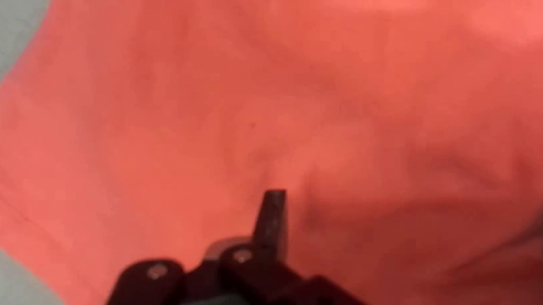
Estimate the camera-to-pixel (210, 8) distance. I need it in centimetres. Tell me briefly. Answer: Its depth is about 16.8 cm.
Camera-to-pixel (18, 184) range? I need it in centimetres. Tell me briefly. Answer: Roughly 21.1 cm.
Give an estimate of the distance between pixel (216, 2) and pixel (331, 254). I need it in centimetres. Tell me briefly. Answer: They're about 9.4 cm apart.
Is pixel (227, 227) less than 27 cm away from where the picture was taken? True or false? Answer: true
